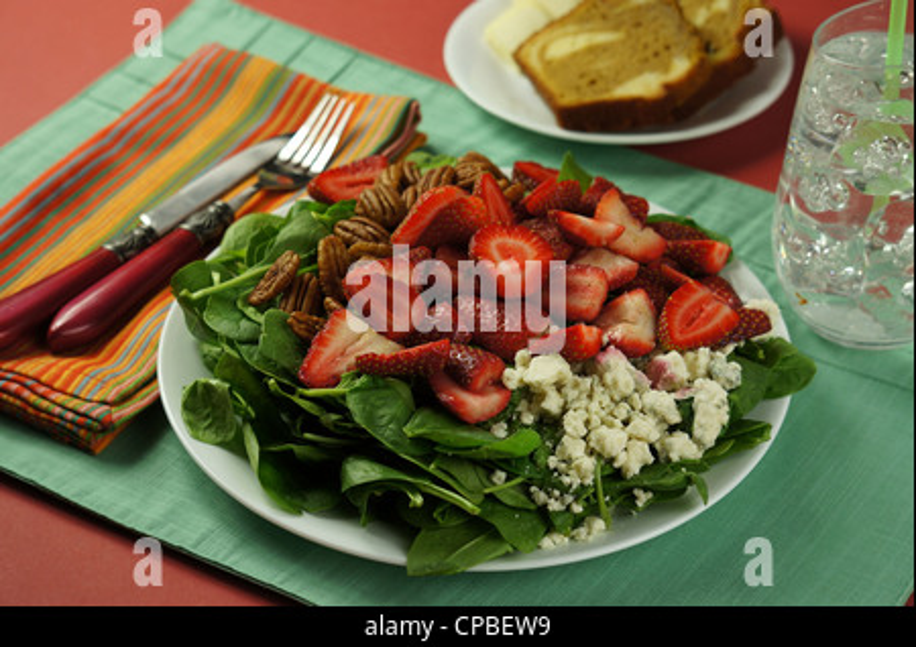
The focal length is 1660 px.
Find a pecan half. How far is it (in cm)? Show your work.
Location: (332, 267)
Edge pixels: (332, 234), (336, 300)
Size in pixels = sqrt((336 - 332)**2 + (300 - 234)**2) = 66 px
Physical size ~ 2.9 cm
Distance from the camera = focal length * physical size / size in pixels = 1660 * 2.9 / 66 = 72.9 cm
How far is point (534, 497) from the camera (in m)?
0.667
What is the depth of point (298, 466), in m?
0.689
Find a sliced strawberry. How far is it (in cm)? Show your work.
Location: (340, 348)
Edge pixels: (300, 377), (371, 328)
Size in pixels = sqrt((371 - 300)**2 + (377 - 328)**2) = 86 px
Physical size ~ 3.6 cm
Distance from the camera = focal length * physical size / size in pixels = 1660 * 3.6 / 86 = 69.5 cm
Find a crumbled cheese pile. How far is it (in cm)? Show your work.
Location: (619, 414)
Edge pixels: (493, 432), (739, 383)
Size in pixels = sqrt((739 - 493)**2 + (432 - 383)**2) = 251 px
Physical size ~ 10.3 cm
Distance from the camera = focal length * physical size / size in pixels = 1660 * 10.3 / 251 = 68.1 cm
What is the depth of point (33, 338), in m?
0.777
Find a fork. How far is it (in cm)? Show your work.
Location: (198, 232)
Edge pixels: (51, 346), (353, 110)
Size in pixels = sqrt((353 - 51)**2 + (346 - 110)**2) = 383 px
Physical size ~ 18.7 cm
Distance from the camera = focal length * physical size / size in pixels = 1660 * 18.7 / 383 = 81.0 cm
